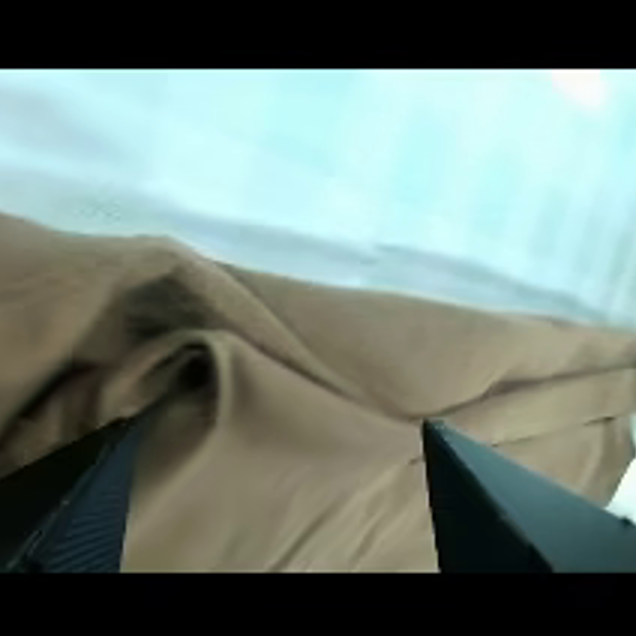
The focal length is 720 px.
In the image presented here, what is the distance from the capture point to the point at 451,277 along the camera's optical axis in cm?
35.6

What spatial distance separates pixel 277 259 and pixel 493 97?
0.496ft

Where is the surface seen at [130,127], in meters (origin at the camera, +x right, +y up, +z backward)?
(-0.051, 0.052, -0.196)

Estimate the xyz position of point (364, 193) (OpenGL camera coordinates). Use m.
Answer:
(0.018, 0.049, -0.285)

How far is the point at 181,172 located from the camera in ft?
0.702

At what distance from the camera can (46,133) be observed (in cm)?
17.8

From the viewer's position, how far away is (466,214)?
1.148 ft

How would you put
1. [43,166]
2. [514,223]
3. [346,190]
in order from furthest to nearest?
[514,223] → [346,190] → [43,166]

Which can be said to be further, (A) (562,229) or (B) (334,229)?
(A) (562,229)

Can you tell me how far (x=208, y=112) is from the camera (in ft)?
0.706

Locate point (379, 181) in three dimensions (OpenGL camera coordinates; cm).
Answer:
(2.4, 5.4, -29.0)

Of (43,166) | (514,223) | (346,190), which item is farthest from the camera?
(514,223)

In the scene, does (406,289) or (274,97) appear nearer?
(274,97)

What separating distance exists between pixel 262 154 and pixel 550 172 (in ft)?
0.751

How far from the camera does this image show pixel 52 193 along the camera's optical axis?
0.184m

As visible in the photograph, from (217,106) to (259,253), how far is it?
0.174 ft

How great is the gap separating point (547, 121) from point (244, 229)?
22.2 centimetres

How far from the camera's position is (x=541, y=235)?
423 millimetres

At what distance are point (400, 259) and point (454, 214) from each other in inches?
1.72

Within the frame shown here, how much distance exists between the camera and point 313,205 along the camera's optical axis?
264mm

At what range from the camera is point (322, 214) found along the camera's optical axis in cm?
26.9

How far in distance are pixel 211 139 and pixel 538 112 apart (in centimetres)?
22.2
